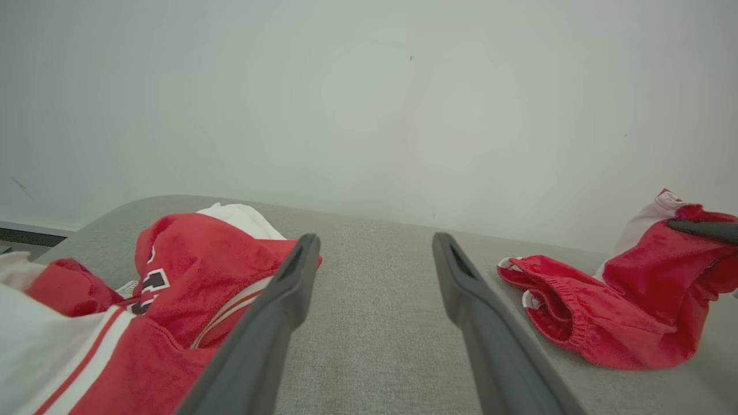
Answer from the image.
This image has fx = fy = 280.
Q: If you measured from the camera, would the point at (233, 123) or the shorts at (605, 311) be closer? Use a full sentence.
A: From the camera's viewpoint, the closer of the point at (233, 123) and the shorts at (605, 311) is the shorts at (605, 311).
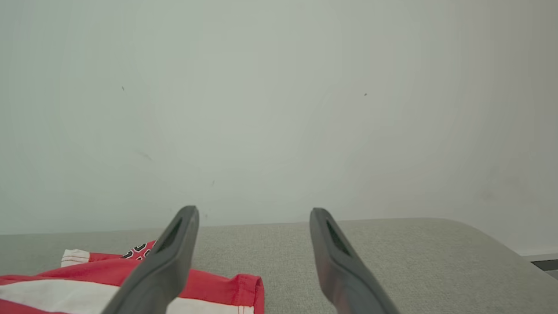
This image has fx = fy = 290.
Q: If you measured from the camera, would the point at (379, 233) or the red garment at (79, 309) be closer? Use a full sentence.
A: From the camera's viewpoint, the closer of the point at (379, 233) and the red garment at (79, 309) is the red garment at (79, 309).
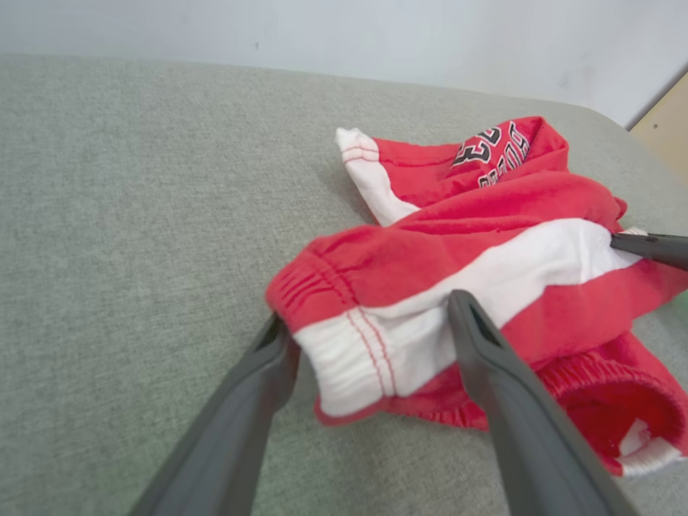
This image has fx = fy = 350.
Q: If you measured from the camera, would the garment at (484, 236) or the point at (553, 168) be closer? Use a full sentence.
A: From the camera's viewpoint, the closer of the garment at (484, 236) and the point at (553, 168) is the garment at (484, 236).
